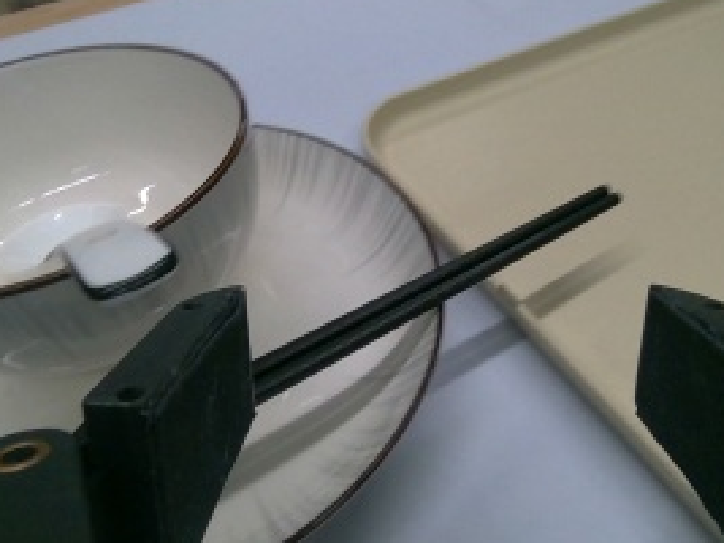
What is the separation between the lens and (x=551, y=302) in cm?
20.4

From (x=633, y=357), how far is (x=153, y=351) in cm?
15.9

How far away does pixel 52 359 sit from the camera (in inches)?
5.88

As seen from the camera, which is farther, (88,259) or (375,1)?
(375,1)

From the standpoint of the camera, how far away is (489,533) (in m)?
0.156

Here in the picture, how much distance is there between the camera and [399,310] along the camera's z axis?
160mm

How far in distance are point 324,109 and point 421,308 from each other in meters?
0.167

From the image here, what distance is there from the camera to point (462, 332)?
0.201 metres

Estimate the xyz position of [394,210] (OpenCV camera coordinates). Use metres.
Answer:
(0.012, -0.021, 0.206)

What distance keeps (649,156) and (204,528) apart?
0.245 m

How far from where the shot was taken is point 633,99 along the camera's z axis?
285 millimetres

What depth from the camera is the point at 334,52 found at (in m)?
0.336

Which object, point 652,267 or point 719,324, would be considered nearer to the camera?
point 719,324

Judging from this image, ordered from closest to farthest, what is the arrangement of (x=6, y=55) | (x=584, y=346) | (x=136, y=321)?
(x=136, y=321), (x=584, y=346), (x=6, y=55)

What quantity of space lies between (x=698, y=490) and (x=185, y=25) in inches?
14.84

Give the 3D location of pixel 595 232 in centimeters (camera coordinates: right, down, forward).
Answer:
(9.1, -1.5, 22.6)

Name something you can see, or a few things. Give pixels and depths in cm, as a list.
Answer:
- bowl (14, 169): 20.2 cm

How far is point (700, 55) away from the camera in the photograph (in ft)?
1.010
